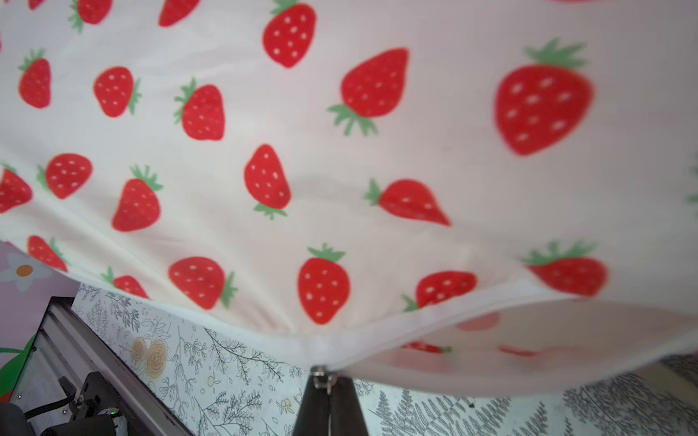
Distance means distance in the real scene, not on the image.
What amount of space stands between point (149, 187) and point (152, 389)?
31.5 cm

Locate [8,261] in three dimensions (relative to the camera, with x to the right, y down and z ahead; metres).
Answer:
(-0.531, 0.063, 0.395)

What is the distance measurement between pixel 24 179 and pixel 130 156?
66mm

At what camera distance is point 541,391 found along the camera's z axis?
14.6 cm

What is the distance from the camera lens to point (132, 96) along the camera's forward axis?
0.378 ft

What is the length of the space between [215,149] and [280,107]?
0.030 metres

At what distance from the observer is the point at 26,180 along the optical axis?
12.4 centimetres

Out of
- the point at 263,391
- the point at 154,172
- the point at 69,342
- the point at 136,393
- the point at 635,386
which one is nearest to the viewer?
the point at 154,172

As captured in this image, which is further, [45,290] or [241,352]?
[45,290]

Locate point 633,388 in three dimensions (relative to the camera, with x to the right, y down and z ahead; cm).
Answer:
(15.3, 8.7, 16.2)

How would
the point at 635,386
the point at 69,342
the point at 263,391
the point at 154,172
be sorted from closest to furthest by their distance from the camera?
the point at 154,172
the point at 635,386
the point at 263,391
the point at 69,342

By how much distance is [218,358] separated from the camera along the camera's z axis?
278mm

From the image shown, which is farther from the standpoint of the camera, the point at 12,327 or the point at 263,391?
the point at 12,327

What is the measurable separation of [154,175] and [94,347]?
42.4cm

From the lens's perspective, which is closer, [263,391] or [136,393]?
[263,391]

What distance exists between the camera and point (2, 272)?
1.283ft

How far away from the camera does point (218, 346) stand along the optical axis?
282mm

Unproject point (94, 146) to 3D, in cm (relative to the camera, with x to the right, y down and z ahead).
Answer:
(-11.3, -3.0, 11.7)

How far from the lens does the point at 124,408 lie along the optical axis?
0.981ft

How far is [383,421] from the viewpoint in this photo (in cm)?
20.3

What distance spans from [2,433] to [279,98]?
37.1cm

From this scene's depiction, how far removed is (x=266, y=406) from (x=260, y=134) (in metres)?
0.239

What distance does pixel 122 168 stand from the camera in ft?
0.369
